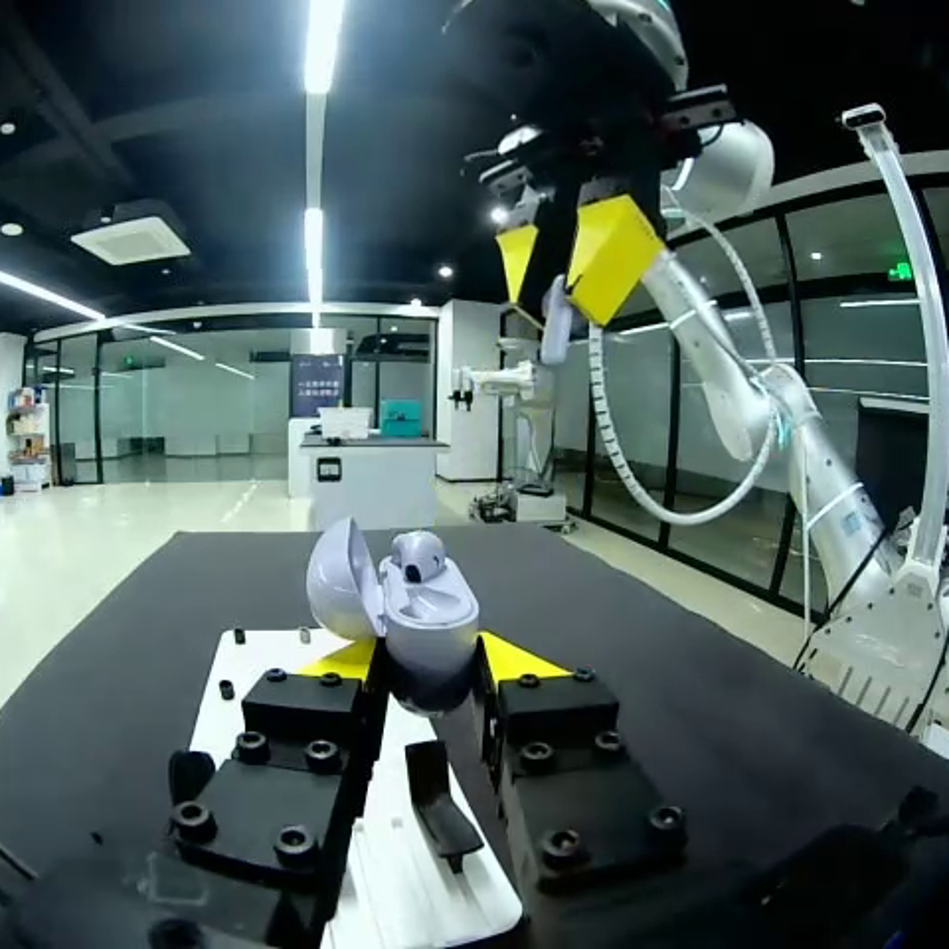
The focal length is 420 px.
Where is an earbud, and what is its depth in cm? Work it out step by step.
Position in the image: (418, 548)
Edge pixels: (418, 530), (418, 582)
Size in pixels = 582 - 530 = 52 px
Actual size ≈ 1.5 cm
Distance from the camera = focal length * actual size / size in pixels = 420 * 1.5 / 52 = 12.1 cm
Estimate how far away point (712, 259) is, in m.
2.079
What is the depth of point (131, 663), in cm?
25.8
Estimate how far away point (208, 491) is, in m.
3.923
